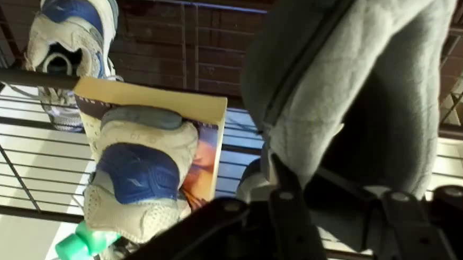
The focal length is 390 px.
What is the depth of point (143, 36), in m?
0.721
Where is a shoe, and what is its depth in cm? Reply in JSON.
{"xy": [136, 204], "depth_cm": 28.9}
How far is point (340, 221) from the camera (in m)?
0.115
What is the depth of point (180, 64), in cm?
76.6
